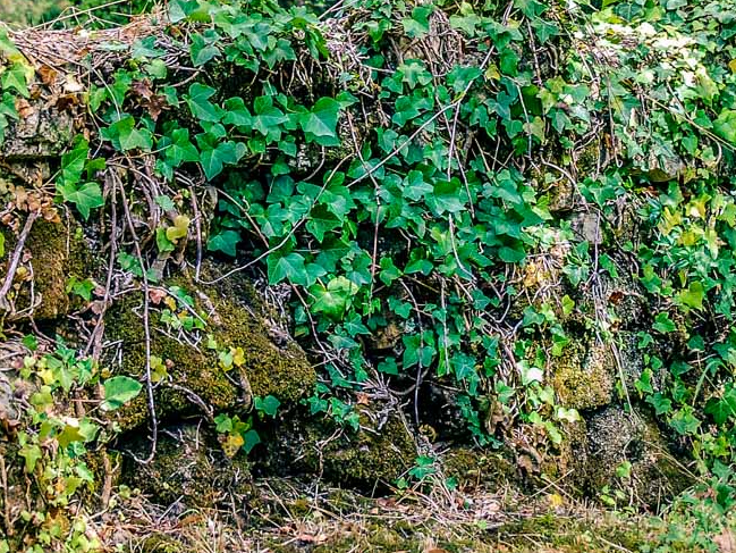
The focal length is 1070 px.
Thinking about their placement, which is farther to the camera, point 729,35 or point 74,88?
point 729,35

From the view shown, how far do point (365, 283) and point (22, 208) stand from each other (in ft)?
3.83

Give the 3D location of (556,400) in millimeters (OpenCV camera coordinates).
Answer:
(719, 466, 4062)

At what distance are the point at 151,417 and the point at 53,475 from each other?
42 centimetres

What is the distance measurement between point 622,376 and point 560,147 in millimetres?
944

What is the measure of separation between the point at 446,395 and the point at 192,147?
129 cm

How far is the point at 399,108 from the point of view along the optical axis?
387 cm

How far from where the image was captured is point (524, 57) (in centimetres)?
413

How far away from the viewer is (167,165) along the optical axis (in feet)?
11.7

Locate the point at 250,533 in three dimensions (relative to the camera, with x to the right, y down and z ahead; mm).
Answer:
(-374, 824, 3566)

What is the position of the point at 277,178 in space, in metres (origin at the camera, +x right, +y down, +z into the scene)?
(-0.31, -0.34, 3.74)

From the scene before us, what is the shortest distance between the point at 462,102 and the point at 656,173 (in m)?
0.96

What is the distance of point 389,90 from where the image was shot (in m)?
3.88

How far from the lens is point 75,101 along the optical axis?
3469mm

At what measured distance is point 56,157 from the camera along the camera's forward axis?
3464 millimetres

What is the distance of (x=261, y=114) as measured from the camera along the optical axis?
3.64m

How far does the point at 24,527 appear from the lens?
126 inches

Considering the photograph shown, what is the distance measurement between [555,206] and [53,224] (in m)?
1.88

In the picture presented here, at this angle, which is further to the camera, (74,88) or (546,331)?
(546,331)

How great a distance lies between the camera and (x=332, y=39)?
3858 mm
